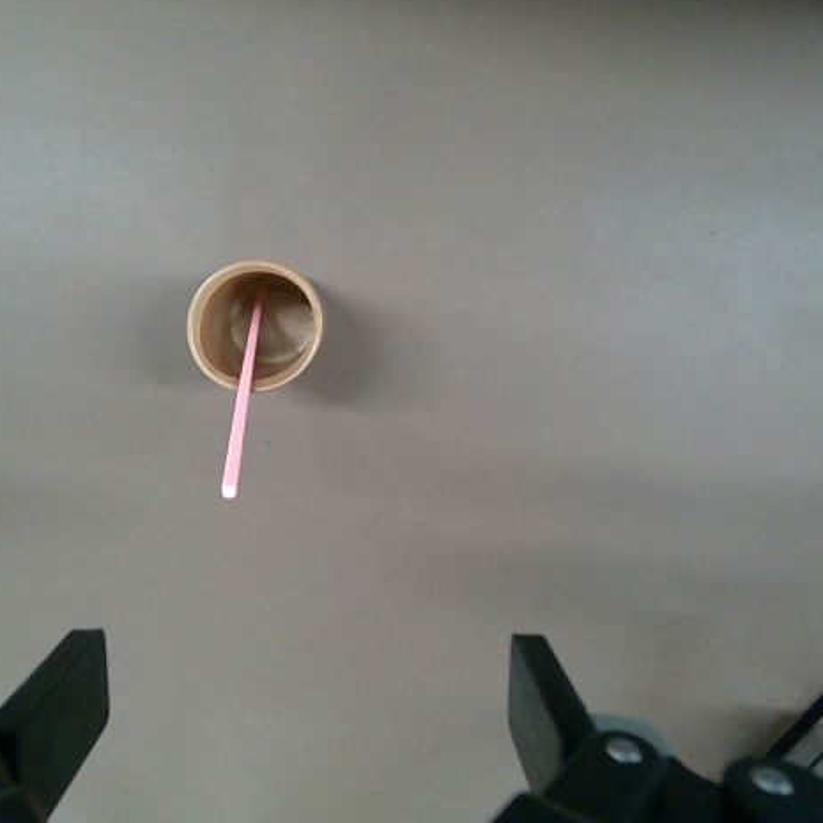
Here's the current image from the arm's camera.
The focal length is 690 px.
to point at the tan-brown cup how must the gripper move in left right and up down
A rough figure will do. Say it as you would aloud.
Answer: Five centimetres to the left, then six centimetres up
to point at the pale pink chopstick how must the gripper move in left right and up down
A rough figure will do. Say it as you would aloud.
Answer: Five centimetres to the left, then one centimetre up
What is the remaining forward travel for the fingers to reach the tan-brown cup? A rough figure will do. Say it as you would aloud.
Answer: Thirty-nine centimetres
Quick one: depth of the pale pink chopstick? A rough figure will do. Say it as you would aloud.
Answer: Thirty-seven centimetres
